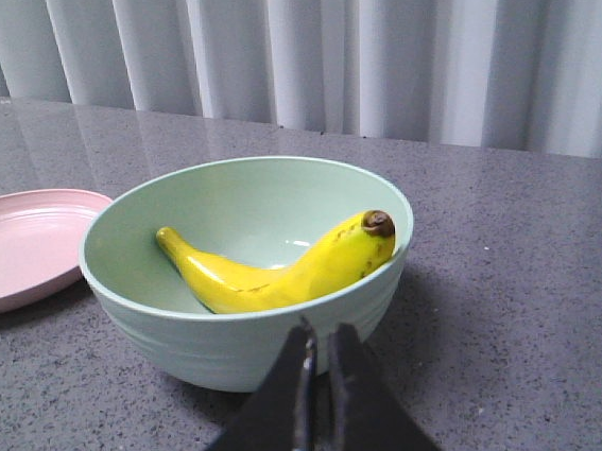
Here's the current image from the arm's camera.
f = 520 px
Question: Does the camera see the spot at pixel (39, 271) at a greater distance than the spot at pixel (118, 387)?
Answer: Yes

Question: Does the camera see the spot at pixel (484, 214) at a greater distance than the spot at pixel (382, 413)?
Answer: Yes

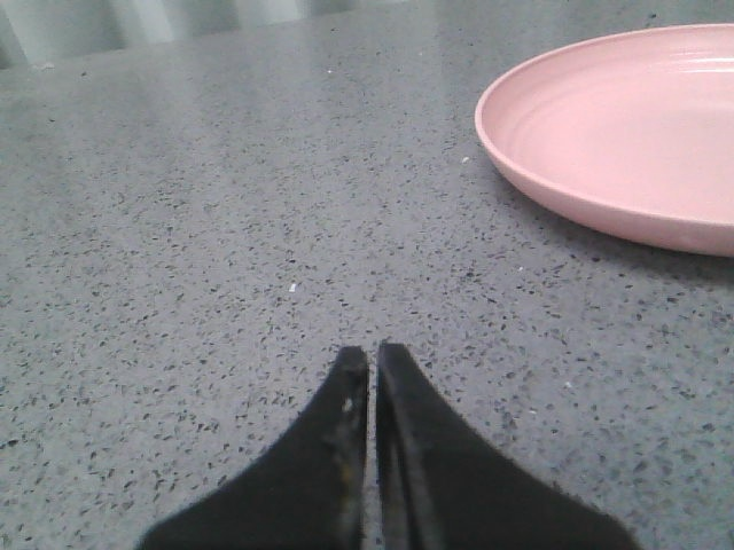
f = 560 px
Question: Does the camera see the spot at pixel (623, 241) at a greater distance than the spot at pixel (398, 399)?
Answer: Yes

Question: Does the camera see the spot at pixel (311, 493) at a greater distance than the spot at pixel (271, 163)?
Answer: No

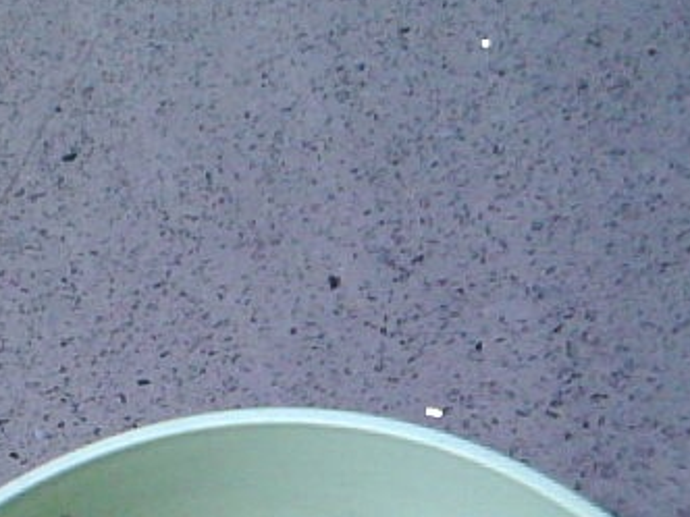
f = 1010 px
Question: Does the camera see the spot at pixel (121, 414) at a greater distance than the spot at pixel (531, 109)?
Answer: No

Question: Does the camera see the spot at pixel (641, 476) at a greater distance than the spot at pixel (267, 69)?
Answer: No

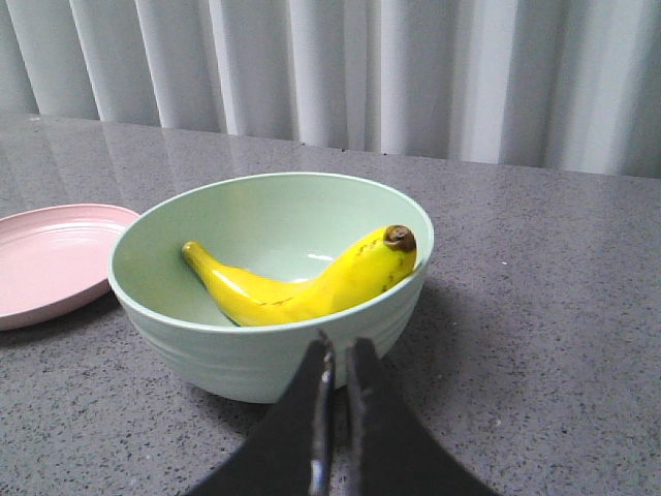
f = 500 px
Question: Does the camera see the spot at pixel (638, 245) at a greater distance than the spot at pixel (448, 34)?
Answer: No

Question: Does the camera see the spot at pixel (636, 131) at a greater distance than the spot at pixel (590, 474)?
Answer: Yes

